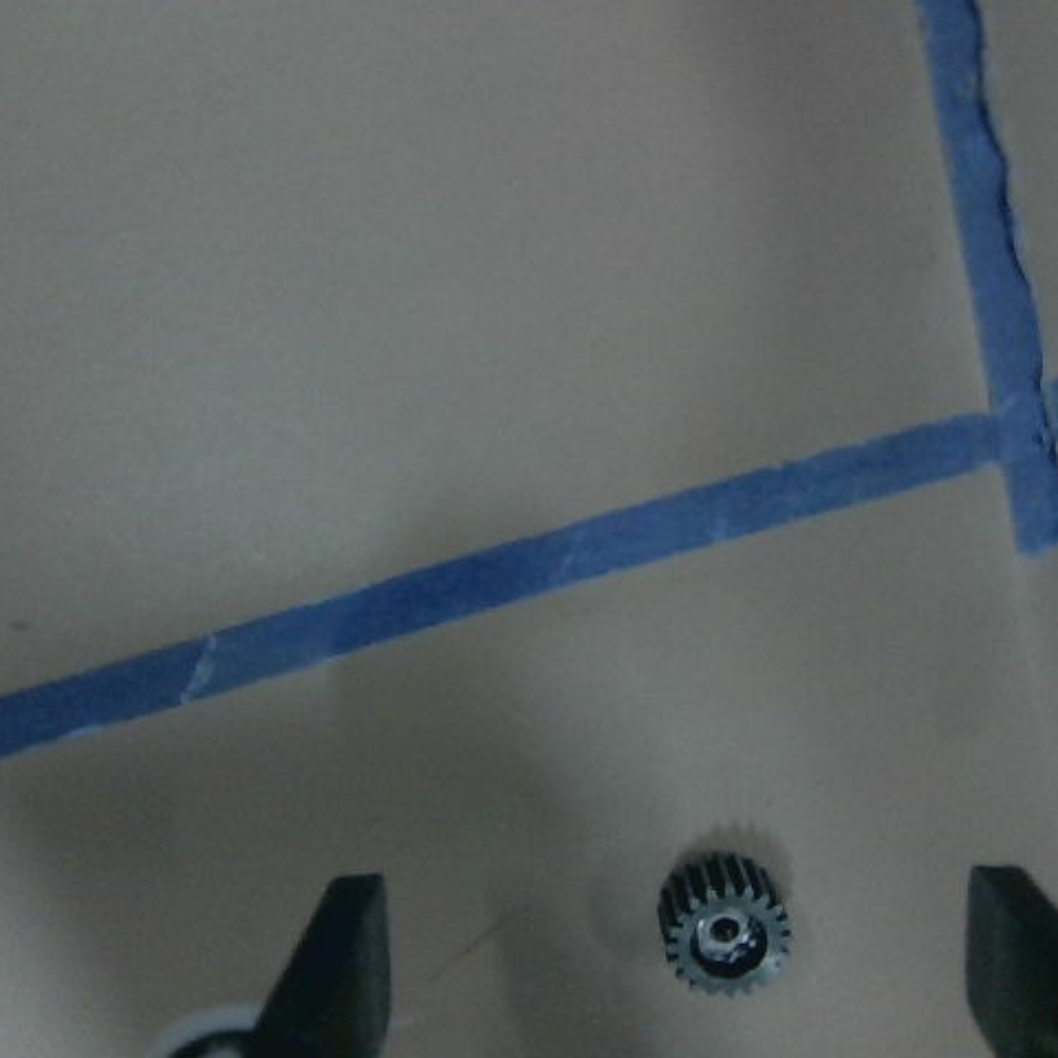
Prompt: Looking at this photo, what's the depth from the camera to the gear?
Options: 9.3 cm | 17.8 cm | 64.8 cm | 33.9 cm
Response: 17.8 cm

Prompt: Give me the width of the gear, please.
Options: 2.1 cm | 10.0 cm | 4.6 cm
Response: 2.1 cm

